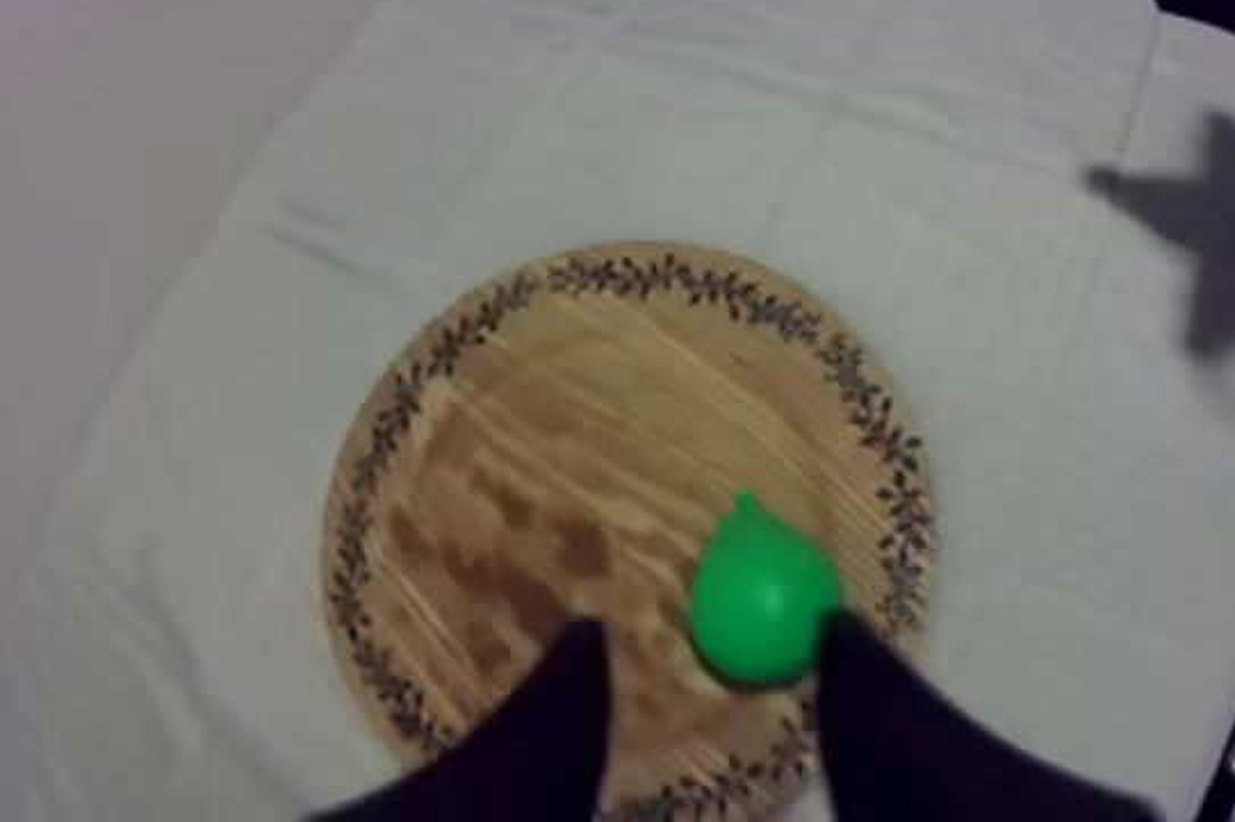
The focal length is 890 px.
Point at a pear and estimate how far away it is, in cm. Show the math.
Location: (764, 606)
Endpoints: (729, 685), (795, 527)
Size in pixels = √((795 - 729)² + (685 - 527)²) = 171 px
True size ≈ 8.2 cm
Distance = focal length × true size / size in pixels = 890 × 8.2 / 171 = 42.7 cm
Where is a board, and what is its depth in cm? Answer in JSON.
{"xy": [522, 467], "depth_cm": 47.6}
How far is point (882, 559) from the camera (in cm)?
40.9
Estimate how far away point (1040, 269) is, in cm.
45.0
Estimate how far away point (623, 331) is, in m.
0.487
